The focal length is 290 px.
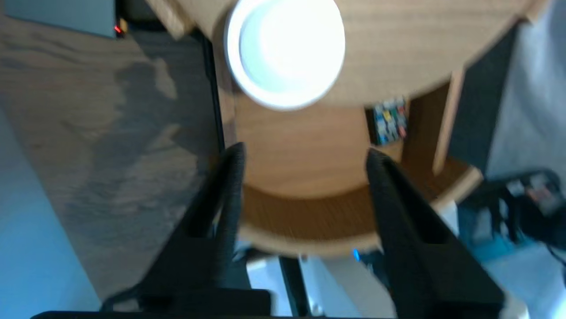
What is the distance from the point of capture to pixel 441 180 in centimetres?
37.3

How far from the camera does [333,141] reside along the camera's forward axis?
414mm

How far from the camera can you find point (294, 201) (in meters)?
0.417

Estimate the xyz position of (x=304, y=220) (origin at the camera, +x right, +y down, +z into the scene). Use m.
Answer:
(0.027, 0.078, 0.389)

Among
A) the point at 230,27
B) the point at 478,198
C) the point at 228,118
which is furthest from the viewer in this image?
the point at 478,198

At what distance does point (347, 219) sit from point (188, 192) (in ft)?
2.218

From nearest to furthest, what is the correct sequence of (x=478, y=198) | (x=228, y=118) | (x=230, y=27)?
(x=230, y=27)
(x=228, y=118)
(x=478, y=198)

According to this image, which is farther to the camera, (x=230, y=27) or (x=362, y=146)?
(x=362, y=146)

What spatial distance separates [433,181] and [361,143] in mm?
110

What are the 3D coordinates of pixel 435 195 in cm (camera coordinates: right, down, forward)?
(19.0, 4.1, 35.9)

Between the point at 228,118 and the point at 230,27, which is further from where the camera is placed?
the point at 228,118

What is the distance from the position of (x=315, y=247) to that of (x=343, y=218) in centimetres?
6.6

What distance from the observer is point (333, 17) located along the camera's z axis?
0.208 meters

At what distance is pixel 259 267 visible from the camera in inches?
17.17

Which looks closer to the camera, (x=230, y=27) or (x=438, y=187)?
(x=230, y=27)

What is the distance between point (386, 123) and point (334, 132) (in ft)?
0.246

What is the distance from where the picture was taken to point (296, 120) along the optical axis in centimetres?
38.9

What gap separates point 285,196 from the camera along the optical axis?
16.56 inches

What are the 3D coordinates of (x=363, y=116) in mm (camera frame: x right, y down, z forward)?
(114, -66, 413)

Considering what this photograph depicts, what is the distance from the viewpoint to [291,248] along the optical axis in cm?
35.2

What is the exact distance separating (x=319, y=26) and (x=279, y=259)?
13.58 inches

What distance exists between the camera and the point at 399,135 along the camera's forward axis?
1.399 feet

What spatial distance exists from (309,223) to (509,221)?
15.84 inches
